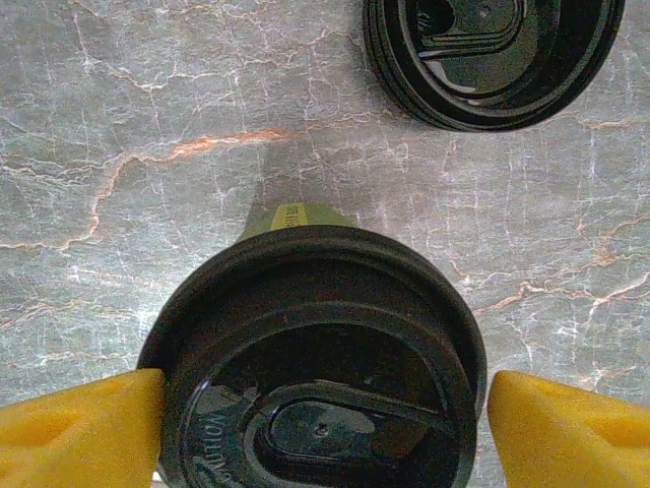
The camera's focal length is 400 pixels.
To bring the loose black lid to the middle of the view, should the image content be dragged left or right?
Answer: left
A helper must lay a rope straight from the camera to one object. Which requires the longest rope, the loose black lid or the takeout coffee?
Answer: the loose black lid
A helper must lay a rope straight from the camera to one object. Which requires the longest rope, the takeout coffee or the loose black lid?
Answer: the loose black lid
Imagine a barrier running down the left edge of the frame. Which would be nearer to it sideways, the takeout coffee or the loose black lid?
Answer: the takeout coffee
